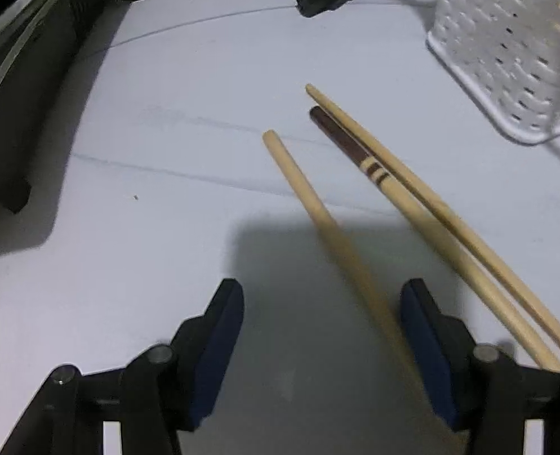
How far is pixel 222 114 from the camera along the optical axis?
0.180 meters

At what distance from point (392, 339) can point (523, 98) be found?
11.9cm

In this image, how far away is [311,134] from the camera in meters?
0.163

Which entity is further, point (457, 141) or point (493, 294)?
point (457, 141)

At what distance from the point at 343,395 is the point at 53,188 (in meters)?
0.201

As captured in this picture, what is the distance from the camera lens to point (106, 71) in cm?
22.8

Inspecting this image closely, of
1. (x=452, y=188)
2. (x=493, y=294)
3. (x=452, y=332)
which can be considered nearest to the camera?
(x=452, y=332)

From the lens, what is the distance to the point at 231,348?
0.347ft

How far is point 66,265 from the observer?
0.524 ft

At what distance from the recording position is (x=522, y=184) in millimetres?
131

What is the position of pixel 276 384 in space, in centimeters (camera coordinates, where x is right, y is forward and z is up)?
(-0.3, 12.0, -5.9)

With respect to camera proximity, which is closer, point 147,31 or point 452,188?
point 452,188

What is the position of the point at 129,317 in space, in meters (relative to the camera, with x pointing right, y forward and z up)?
(-0.068, 0.142, -0.041)

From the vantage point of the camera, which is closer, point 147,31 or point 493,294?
point 493,294

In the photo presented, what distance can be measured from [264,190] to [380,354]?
0.086 metres

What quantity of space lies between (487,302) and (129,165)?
0.187 meters

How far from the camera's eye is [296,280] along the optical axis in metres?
0.135

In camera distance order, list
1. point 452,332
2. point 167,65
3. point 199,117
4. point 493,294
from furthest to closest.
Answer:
point 167,65
point 199,117
point 493,294
point 452,332

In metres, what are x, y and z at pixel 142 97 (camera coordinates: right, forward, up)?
(-0.092, 0.202, 0.082)

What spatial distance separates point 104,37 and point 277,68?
19.9cm

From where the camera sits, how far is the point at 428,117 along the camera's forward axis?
0.509 feet

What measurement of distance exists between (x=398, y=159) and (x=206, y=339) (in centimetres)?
10.9

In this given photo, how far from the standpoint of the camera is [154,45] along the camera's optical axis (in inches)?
9.02
